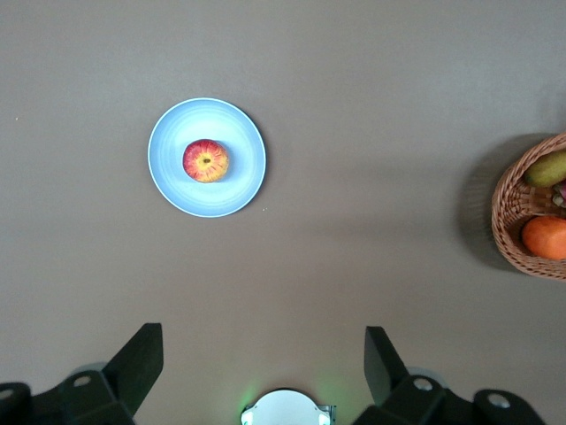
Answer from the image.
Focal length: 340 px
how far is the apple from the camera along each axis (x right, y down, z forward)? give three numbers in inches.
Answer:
(-4.9, -3.6, 20.9)
